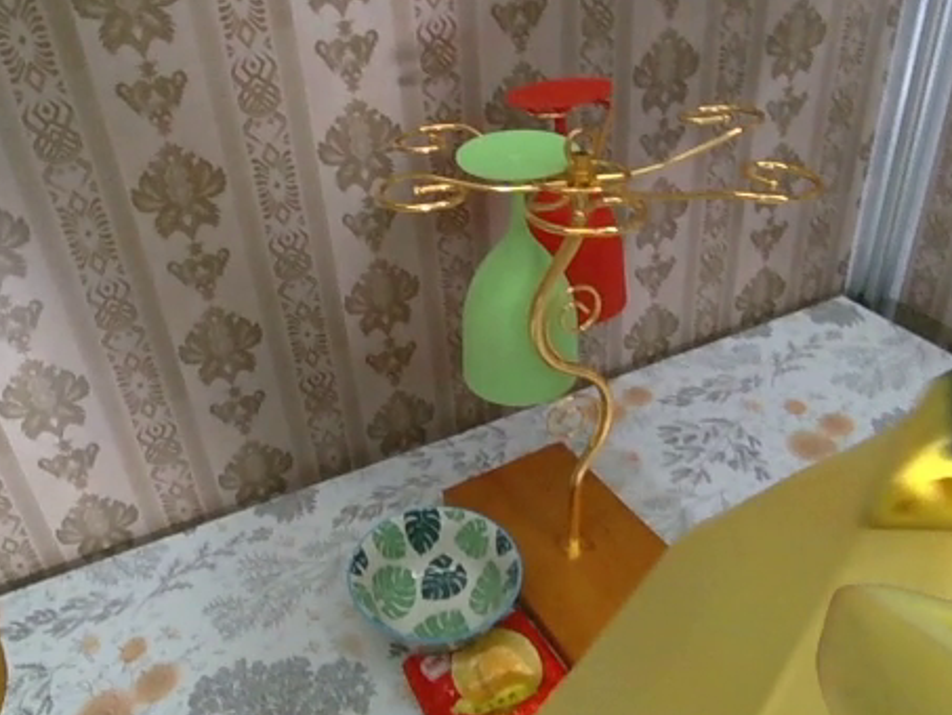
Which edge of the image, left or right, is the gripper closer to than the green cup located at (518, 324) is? Left
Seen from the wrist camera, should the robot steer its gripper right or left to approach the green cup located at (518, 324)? Right
